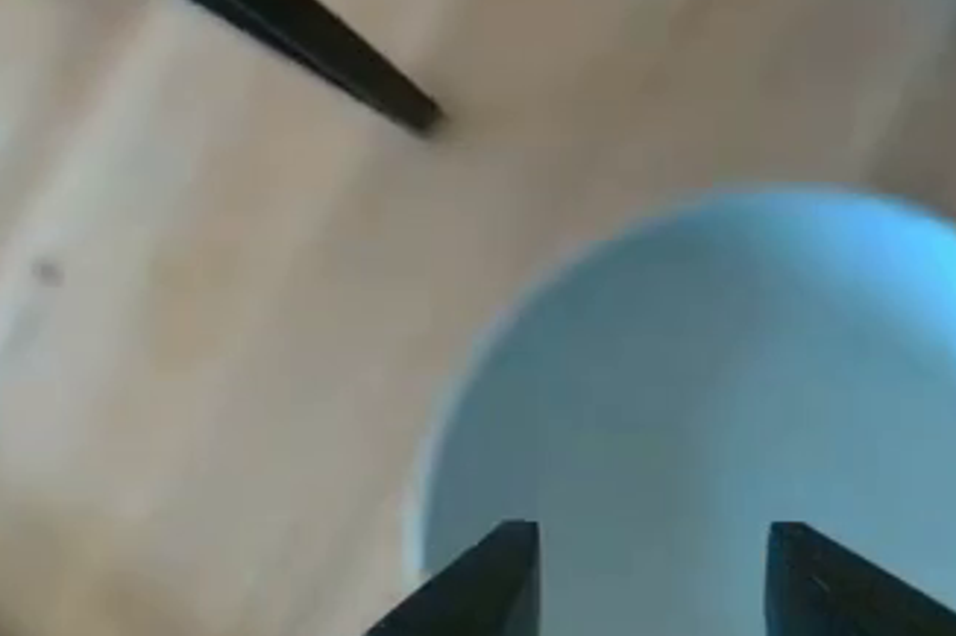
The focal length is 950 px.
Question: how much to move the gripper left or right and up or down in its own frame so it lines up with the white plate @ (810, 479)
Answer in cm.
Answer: 6 cm right and 6 cm down.

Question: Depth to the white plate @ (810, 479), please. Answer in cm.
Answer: Roughly 27 cm.

